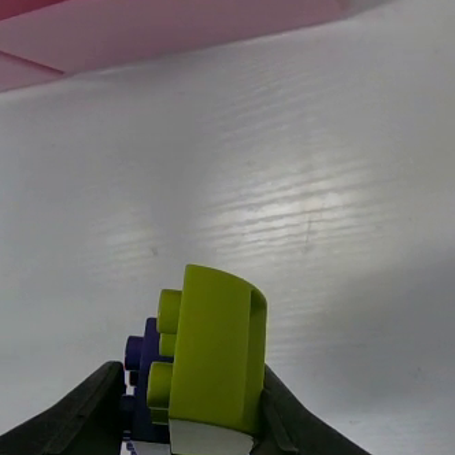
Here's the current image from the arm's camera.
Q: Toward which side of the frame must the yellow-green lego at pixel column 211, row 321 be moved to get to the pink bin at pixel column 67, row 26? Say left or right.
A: Left.
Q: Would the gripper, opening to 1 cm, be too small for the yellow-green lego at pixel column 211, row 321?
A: Yes.
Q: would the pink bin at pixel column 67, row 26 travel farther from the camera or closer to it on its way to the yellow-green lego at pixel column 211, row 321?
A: Closer.
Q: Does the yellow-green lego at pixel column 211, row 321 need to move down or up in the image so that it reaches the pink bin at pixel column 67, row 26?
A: Up.
